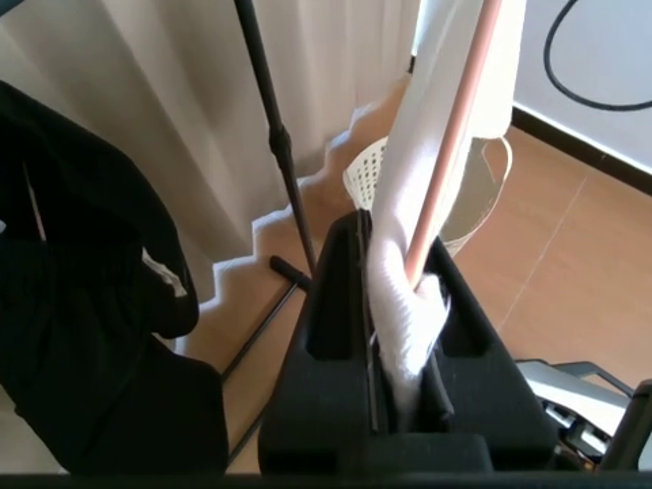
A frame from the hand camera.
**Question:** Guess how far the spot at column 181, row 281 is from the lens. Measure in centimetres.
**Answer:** Maybe 66.0 centimetres.

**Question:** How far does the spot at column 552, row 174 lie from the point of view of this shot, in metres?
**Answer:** Depth: 1.543 metres.

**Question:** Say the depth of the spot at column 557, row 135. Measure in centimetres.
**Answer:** Estimated at 153.4 centimetres.

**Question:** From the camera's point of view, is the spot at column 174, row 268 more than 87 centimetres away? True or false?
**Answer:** False

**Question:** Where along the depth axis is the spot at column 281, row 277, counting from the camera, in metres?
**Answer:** Roughly 1.472 metres.

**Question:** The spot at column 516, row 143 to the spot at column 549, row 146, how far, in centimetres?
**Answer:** They're about 11.8 centimetres apart.

